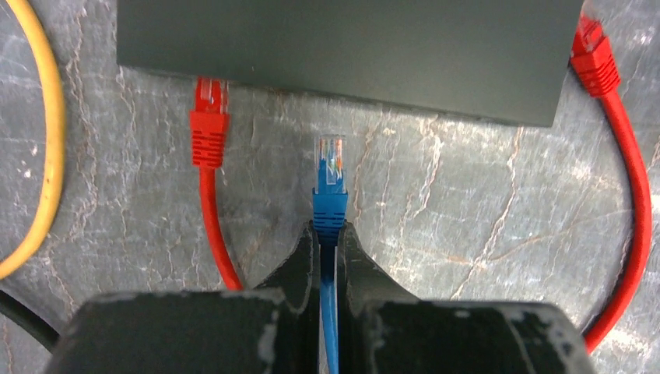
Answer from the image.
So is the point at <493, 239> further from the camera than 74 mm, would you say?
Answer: yep
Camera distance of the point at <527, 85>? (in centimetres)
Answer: 12.3 cm
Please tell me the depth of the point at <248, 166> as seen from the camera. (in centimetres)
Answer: 14.7 cm
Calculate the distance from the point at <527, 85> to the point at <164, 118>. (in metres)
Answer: 0.144 m
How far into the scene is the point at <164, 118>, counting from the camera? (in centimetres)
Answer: 14.1 cm
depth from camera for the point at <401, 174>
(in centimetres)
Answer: 15.2 cm
